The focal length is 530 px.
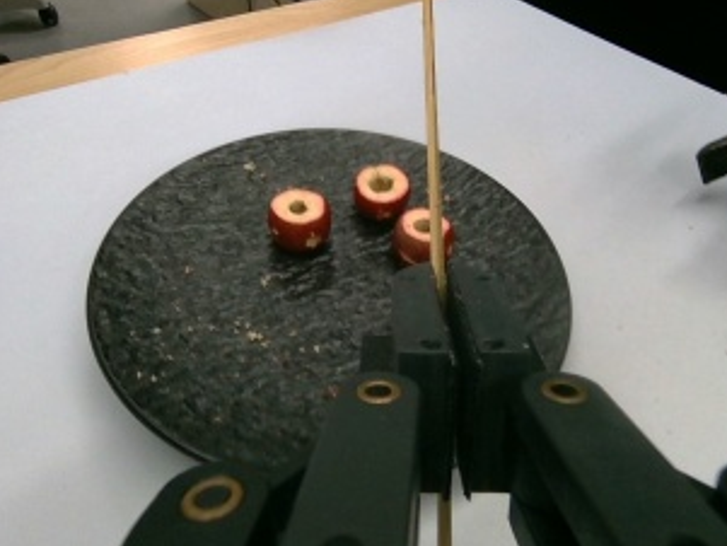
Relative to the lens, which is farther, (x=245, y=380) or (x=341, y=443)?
(x=245, y=380)

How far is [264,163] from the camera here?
0.943 feet

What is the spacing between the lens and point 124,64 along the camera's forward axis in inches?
16.36

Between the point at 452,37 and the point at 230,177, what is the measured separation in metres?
0.285

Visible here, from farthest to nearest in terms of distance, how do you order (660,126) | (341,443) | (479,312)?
(660,126) > (479,312) > (341,443)

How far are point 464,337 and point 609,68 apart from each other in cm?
45.2

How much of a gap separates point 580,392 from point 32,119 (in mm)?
363

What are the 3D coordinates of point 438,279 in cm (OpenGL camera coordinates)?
(1.5, -0.1, -10.7)

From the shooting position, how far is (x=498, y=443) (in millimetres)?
78

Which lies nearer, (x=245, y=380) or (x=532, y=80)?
(x=245, y=380)

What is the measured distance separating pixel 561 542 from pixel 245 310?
0.180 m

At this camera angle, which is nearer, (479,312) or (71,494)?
(479,312)

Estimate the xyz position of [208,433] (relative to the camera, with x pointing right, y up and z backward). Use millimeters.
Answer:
(-52, -54, -178)

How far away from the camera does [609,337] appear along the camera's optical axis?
246 mm

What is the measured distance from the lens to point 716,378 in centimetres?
23.3

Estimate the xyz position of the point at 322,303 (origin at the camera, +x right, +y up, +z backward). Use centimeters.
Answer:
(-1.8, -1.4, -23.5)

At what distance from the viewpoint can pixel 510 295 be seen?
23.8 centimetres

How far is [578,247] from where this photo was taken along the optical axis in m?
0.289

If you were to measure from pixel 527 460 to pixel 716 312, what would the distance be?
0.248 m

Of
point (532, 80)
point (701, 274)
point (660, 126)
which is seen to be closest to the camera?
point (701, 274)

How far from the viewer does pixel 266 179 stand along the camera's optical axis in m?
0.283

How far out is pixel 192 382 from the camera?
195 millimetres

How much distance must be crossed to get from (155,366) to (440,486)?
14.6 centimetres
